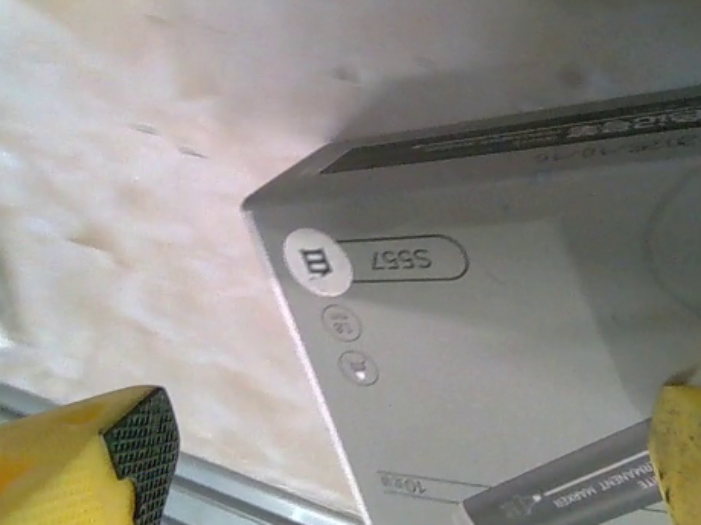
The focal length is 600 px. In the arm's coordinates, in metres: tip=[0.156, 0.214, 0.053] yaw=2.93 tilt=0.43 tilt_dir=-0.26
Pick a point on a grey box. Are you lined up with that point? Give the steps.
Grey box: pixel (496, 285)
Spot straight below the gripper: (440, 371)
Gap right in the image ~ 0.008 m
Gap up in the image ~ 0.020 m
Image right, in the arm's axes = (cos(yaw), sin(yaw)) = (cos(2.93), sin(2.93)) = (-0.978, 0.210)
Image up, in the arm's axes = (-sin(yaw), cos(yaw)) = (-0.210, -0.978)
Move = gap right * image right + gap up * image up = 0.008 * (-0.978, 0.210) + 0.020 * (-0.210, -0.978) = (-0.012, -0.018) m
Goal = tip + move = (0.156, 0.214) + (-0.012, -0.018) = (0.144, 0.196) m
Distance to move = sqrt((-0.012)**2 + (-0.018)**2) = 0.022 m
Lined up (within 0.02 m)? 0.022 >= 0.02, so no
